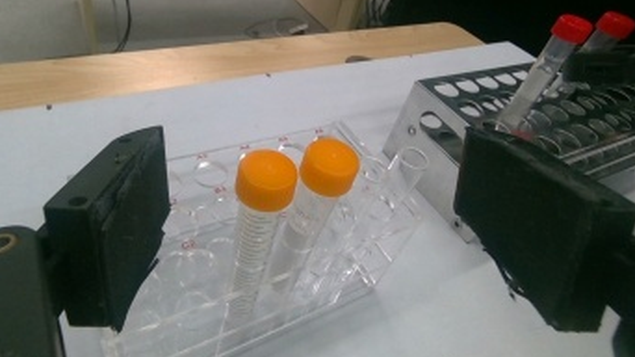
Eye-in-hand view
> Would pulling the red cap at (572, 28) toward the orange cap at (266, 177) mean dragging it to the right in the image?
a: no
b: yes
a: no
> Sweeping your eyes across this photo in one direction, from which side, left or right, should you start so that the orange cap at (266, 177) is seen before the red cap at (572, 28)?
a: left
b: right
a: left
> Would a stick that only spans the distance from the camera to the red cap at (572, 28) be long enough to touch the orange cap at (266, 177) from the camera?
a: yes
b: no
a: yes
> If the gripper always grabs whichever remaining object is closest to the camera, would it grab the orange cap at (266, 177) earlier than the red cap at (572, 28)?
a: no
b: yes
b: yes
